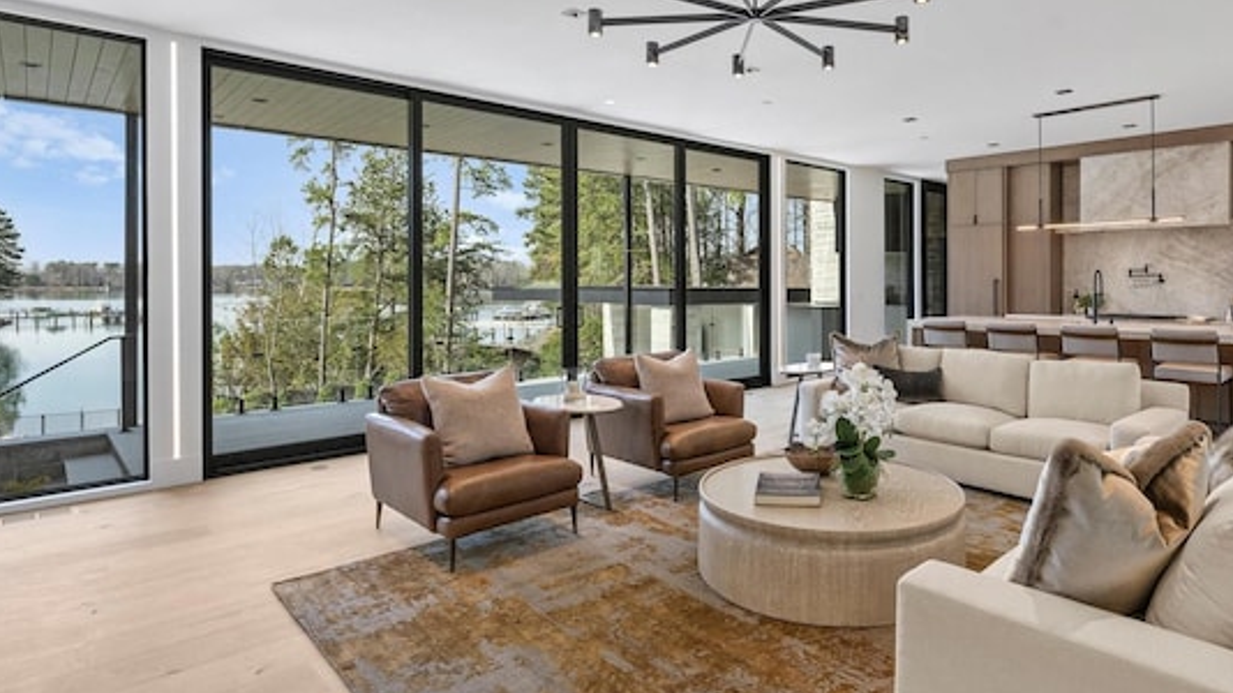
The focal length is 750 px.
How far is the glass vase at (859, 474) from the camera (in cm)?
320.7
